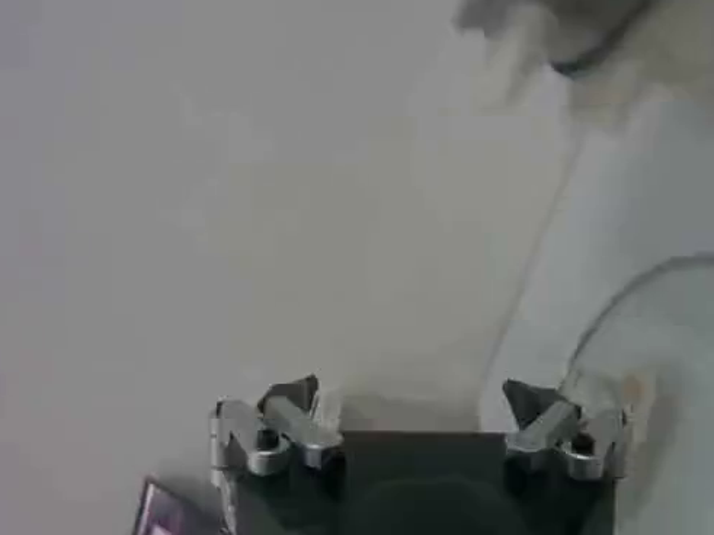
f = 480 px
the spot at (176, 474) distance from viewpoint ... 762 mm
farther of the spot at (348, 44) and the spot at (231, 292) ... the spot at (231, 292)
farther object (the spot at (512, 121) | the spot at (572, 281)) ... the spot at (512, 121)
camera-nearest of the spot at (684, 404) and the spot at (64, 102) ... the spot at (684, 404)
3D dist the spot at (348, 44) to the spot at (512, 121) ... 225 mm
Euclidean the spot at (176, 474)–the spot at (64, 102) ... 552 mm
